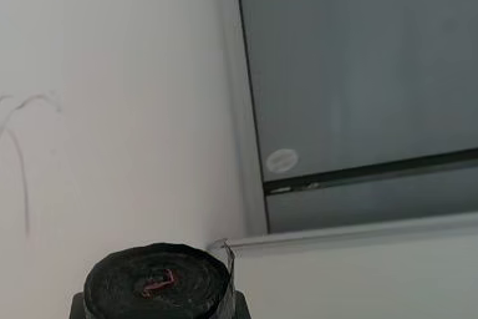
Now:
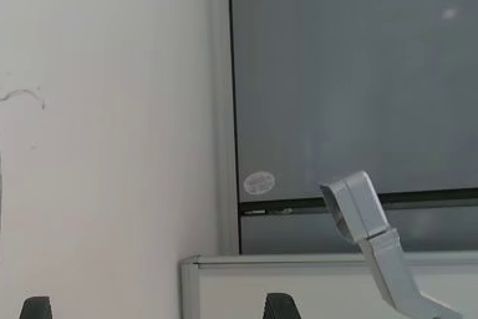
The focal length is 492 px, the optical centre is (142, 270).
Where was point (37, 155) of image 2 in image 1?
[57, 157]
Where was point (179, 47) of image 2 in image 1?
[189, 34]
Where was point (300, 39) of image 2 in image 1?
[312, 9]
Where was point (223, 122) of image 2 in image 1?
[240, 103]
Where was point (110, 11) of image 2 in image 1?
[115, 8]
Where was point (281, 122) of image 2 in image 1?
[300, 96]
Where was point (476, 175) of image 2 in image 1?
out of view
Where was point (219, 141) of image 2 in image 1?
[238, 122]
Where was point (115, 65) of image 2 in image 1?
[125, 60]
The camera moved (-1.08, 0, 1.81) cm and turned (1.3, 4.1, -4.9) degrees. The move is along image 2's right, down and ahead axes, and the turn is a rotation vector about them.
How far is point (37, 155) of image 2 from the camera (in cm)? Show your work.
In image 1: (57, 157)
Lens distortion: small
With the camera's turn undone = (57, 157) rotated by (-1.3, -4.1, 4.9) degrees = (30, 159)
Shift in x = 30 − 37 = -7 px, too small to triangulate
Estimated depth ≈ 50.1 cm
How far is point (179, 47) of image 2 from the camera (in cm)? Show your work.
In image 1: (189, 34)
Lens distortion: small
With the camera's turn undone = (189, 34) rotated by (-1.3, -4.1, 4.9) degrees = (173, 52)
Shift in x = 173 − 179 = -6 px, too small to triangulate
Estimated depth ≈ 85.2 cm
